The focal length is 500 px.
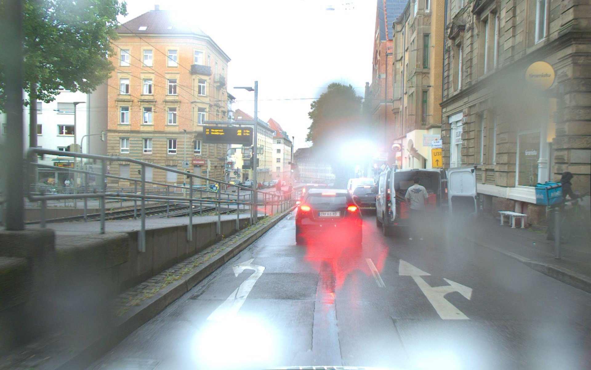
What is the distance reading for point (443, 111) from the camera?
89.9ft

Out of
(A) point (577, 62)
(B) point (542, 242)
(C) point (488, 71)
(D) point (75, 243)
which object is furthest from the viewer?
(C) point (488, 71)

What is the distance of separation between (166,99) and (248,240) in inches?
2192

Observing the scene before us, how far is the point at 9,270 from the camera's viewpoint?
4023mm

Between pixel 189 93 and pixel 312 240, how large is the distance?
55.4 metres

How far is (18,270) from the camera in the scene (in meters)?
3.95

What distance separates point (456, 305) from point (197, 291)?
3.74 metres

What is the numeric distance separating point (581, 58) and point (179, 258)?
36.3 ft

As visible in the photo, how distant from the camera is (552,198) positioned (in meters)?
11.9

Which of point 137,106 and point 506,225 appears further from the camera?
point 137,106

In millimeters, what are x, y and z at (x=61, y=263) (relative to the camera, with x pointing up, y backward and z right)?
(-710, -4570, -2201)

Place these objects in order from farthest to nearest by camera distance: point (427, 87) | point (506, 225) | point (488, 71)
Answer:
point (427, 87), point (488, 71), point (506, 225)

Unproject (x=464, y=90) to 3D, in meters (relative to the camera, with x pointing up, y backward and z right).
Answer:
(3.97, -22.59, 7.47)

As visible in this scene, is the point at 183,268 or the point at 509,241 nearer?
the point at 183,268

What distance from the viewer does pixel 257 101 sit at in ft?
54.7

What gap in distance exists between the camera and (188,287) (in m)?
7.16

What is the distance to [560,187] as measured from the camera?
11.9 m

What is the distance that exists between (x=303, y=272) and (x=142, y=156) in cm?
5992

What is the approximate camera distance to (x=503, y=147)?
17.8 m

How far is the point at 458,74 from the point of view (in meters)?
25.6

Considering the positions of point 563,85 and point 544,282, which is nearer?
point 544,282

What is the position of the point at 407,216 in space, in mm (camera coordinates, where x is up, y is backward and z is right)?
(-990, -14861, 3213)

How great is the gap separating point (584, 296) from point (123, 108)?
65.1 m
